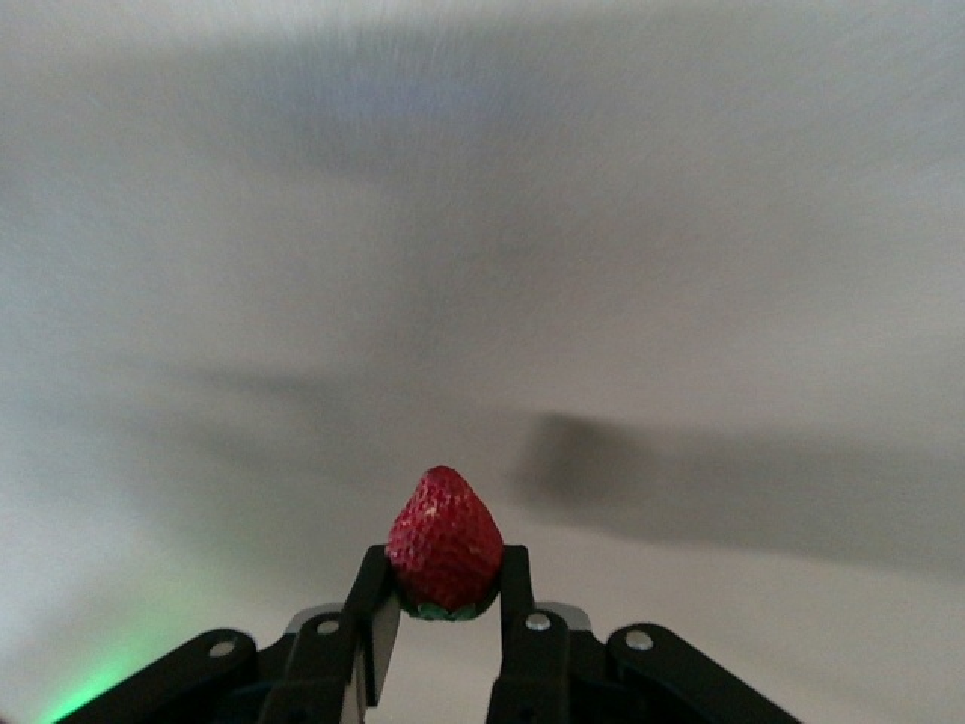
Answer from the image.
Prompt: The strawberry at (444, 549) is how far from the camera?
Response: 14.2 centimeters

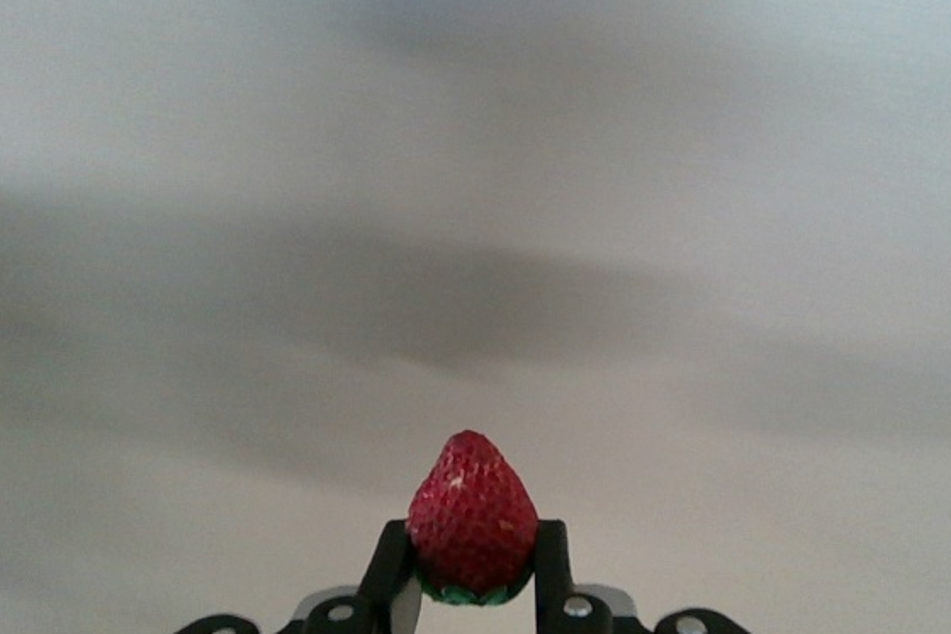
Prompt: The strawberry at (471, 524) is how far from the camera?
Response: 14.1 centimeters

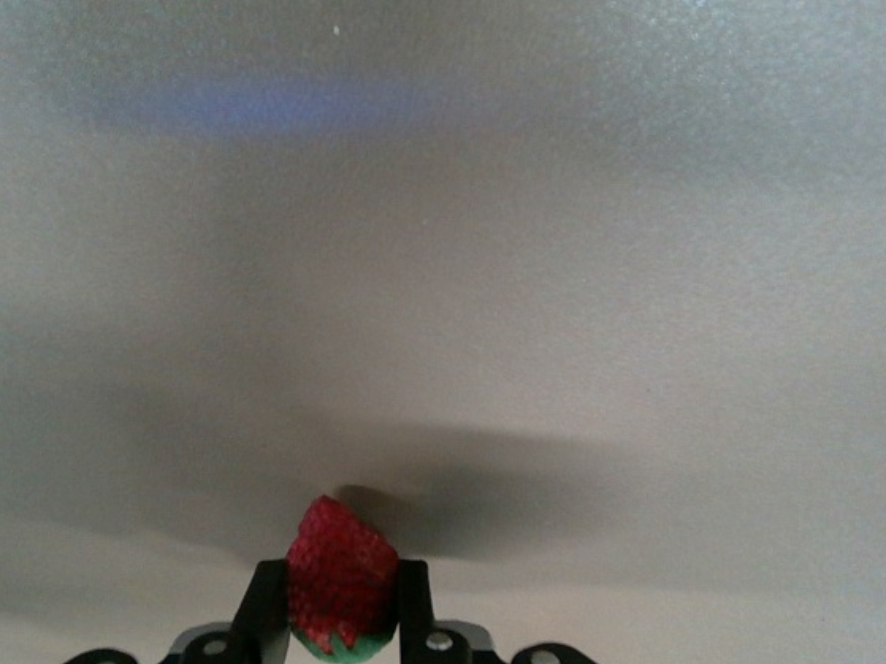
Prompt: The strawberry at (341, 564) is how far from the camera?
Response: 14.7 centimeters

